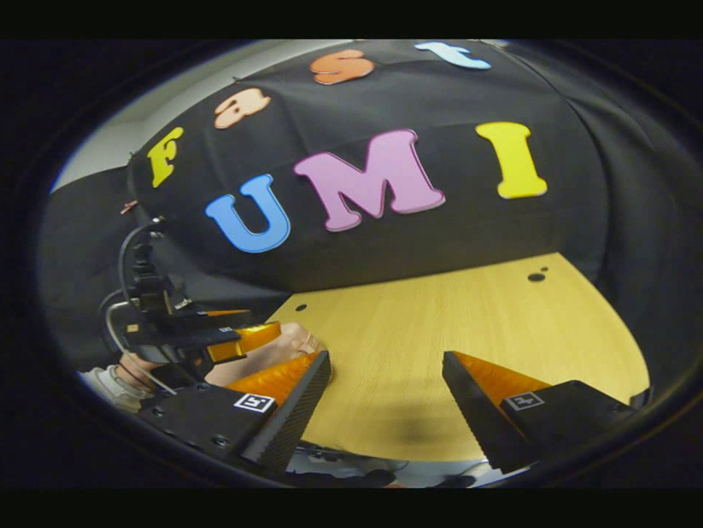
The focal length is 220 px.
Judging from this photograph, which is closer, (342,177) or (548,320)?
(548,320)

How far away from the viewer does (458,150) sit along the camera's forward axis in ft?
1.53

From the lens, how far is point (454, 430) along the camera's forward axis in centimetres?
22.7

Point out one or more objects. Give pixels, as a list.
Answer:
- pale sleeve [102, 381]
- suitcase [280, 346]

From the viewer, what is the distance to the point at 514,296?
47.3 cm

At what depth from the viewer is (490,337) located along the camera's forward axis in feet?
1.30

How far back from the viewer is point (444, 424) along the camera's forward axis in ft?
0.82

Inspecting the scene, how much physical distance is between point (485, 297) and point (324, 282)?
1.893 feet

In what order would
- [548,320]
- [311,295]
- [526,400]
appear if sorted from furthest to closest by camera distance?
[311,295] → [548,320] → [526,400]

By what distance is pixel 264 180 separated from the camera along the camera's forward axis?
627 mm

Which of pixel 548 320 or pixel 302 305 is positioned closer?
pixel 548 320

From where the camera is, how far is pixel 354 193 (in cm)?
61.4

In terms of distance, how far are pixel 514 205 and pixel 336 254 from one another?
2.025 ft

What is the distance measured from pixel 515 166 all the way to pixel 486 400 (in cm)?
67.9

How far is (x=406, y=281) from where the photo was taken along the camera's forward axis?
0.77 metres

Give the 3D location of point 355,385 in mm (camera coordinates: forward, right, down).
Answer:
(421, 1, 302)

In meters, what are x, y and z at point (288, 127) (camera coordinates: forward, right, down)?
(0.514, -0.208, -0.472)

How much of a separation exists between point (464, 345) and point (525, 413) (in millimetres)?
433
